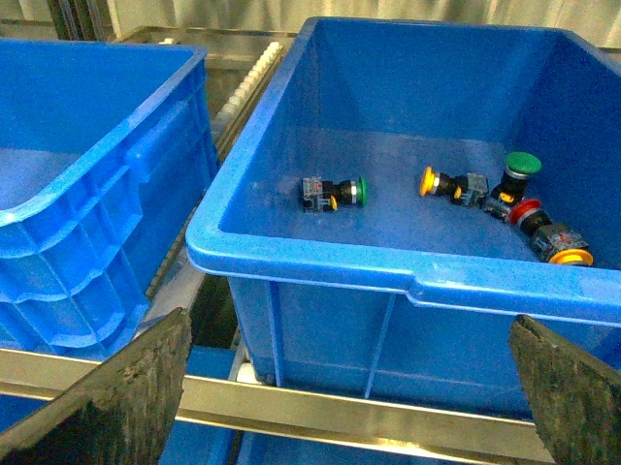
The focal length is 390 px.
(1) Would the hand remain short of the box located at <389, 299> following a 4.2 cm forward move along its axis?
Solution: Yes
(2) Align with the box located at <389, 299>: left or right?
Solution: Right
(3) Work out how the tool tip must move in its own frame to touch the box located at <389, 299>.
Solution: 3.4 cm right; 6.4 cm down; 8.8 cm forward
